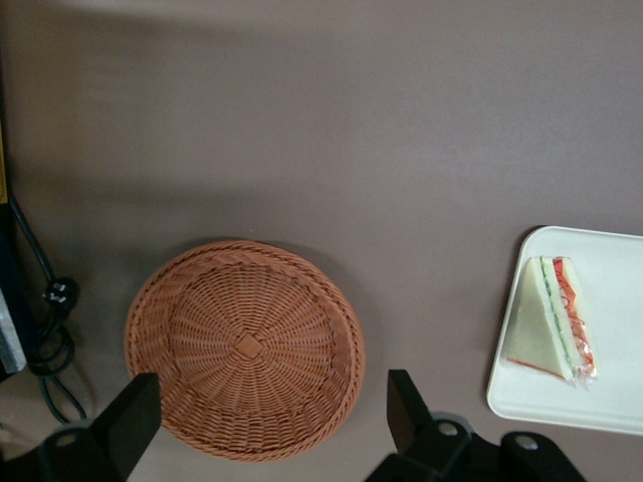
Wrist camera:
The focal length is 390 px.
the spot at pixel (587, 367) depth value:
0.41m
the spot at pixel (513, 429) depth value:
0.54m
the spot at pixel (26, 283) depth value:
0.51m
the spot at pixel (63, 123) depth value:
0.47m
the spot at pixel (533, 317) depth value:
0.46m
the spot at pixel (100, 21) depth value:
0.44m
